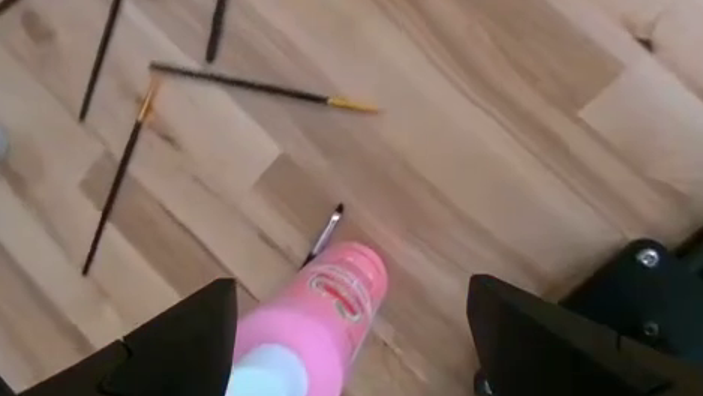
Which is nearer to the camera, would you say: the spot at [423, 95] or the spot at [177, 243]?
The spot at [423, 95].

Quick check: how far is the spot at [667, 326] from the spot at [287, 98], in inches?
9.5 inches.

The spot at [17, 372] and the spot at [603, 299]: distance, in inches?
17.1 inches.

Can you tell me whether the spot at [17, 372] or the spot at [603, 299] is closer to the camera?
The spot at [603, 299].

